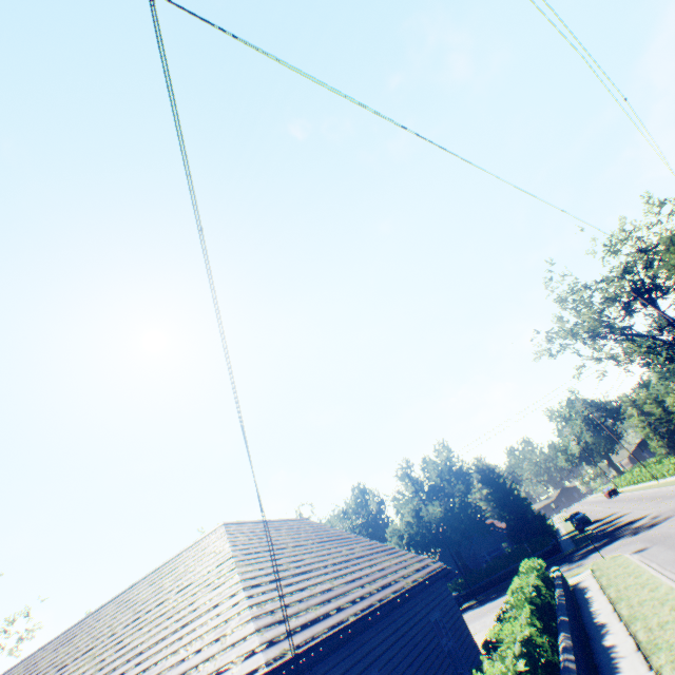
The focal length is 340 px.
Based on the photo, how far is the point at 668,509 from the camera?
78.0 feet

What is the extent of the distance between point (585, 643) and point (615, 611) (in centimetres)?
225

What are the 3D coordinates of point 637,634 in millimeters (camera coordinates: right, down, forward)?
(8231, 8144, 9258)

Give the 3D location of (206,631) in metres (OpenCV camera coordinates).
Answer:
(-2.64, 5.91, 6.79)

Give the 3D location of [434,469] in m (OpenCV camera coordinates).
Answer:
(11.29, 15.49, 39.50)

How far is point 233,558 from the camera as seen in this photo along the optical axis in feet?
29.7

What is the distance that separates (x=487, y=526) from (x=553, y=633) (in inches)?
1034

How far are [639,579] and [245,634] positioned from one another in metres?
15.9

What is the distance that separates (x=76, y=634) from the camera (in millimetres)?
12820

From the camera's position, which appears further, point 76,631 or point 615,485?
point 615,485

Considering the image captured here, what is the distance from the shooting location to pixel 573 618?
39.3 ft

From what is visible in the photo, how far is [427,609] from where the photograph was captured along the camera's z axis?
33.8ft

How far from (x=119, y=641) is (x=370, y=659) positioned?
732cm

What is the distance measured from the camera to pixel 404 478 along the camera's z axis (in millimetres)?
40344

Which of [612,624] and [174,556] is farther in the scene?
[174,556]

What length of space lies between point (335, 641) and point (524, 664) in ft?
13.7

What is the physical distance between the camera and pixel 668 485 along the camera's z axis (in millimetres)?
35031

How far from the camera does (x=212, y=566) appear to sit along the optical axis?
31.2 feet

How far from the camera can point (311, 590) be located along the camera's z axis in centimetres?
799

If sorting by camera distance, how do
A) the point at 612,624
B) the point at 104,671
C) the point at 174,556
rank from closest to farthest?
the point at 104,671
the point at 612,624
the point at 174,556

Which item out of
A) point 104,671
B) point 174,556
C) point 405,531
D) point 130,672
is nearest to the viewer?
point 130,672

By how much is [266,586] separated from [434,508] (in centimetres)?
3182

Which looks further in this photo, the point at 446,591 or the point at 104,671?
the point at 446,591
